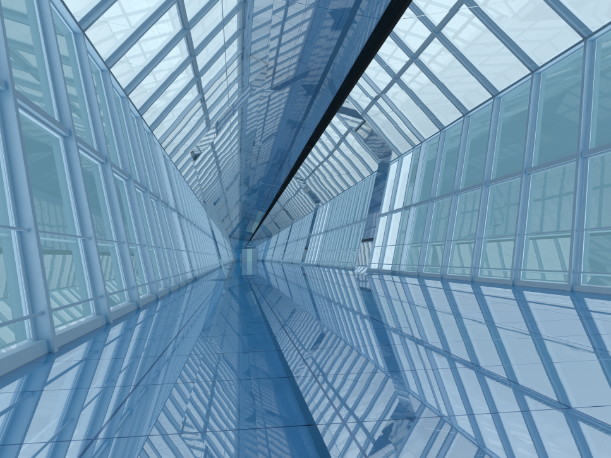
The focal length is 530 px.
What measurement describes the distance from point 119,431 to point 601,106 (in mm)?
43391

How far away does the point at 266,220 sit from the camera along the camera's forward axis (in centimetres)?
4844

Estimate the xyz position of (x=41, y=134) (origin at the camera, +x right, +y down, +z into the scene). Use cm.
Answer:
(-1288, -441, 2582)

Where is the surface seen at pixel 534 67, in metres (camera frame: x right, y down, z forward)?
(5.07, -3.43, 11.40)

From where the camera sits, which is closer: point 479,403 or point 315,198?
point 479,403

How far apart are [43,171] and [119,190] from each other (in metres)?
5.16

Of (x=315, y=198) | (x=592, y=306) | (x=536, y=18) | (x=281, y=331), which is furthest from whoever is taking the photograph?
(x=315, y=198)

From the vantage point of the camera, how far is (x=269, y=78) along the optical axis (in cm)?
969

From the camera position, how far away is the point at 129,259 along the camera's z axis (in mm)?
8678

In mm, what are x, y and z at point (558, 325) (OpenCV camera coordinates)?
(2288, 820, 5378)

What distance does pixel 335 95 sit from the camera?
1054 centimetres

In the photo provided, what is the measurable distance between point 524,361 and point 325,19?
479cm

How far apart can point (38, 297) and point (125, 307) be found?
3174mm

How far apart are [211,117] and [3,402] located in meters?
11.0

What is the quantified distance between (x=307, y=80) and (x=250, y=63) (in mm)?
1114

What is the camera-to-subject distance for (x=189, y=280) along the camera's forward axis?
58.9 feet

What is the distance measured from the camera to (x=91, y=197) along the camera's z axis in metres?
21.6

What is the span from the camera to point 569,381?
3.20m

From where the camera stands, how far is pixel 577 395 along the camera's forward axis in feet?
9.60

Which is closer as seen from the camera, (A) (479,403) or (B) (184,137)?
(A) (479,403)

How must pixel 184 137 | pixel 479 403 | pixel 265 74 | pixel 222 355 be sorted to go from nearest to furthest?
pixel 479 403 < pixel 222 355 < pixel 265 74 < pixel 184 137

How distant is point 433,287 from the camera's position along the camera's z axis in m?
11.6

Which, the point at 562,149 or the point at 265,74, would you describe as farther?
the point at 562,149
